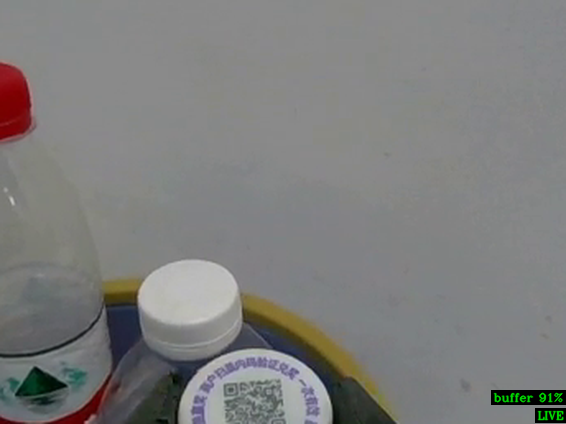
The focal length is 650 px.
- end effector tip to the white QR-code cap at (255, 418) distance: 2.7 centimeters
